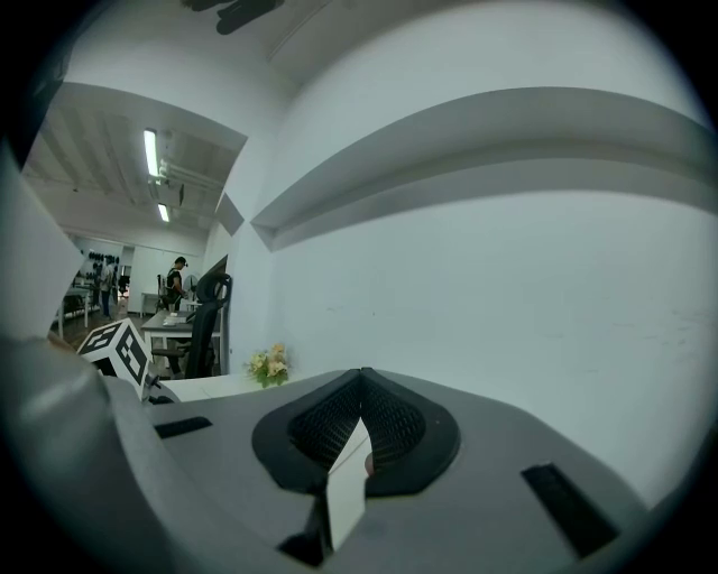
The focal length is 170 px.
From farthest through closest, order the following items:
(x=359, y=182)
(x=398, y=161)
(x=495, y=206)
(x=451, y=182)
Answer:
(x=359, y=182)
(x=398, y=161)
(x=451, y=182)
(x=495, y=206)

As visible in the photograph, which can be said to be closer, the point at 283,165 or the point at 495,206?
the point at 495,206

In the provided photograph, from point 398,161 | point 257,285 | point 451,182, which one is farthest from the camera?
point 257,285

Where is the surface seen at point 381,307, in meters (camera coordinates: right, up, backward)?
(0.059, -0.057, -0.451)

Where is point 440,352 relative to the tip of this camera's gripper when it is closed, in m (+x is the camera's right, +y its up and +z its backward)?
(0.187, -0.095, -0.240)

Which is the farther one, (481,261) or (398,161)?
(398,161)

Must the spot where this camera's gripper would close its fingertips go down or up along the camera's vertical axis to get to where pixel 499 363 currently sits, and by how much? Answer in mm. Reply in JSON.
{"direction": "down", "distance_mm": 104}

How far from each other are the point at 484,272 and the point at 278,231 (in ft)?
3.281

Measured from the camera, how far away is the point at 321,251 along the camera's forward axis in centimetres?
63.7

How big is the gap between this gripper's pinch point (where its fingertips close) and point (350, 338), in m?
0.410

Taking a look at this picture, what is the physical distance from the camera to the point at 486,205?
1.027 ft

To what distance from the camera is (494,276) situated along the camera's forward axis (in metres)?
0.297

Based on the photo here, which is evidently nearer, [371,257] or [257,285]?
[371,257]

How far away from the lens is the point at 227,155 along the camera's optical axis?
1851 mm

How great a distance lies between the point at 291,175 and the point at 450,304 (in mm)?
699

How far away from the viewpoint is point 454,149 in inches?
13.56

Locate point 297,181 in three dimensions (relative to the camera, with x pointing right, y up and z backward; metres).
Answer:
(-0.220, 0.375, -0.525)

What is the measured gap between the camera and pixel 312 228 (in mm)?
700

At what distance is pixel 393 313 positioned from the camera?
42.9 centimetres

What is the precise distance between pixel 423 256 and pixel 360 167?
0.339m

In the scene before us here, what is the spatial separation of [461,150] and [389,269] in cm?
38.9

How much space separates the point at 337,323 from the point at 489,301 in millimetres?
429

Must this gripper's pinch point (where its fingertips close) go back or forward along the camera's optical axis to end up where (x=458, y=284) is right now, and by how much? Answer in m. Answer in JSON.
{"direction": "forward", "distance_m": 0.235}

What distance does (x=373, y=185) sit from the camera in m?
0.522

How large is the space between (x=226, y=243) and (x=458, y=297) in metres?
2.034

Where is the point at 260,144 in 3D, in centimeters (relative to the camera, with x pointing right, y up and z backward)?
(-66.3, 95.6, -83.7)

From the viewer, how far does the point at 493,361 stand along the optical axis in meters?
0.277
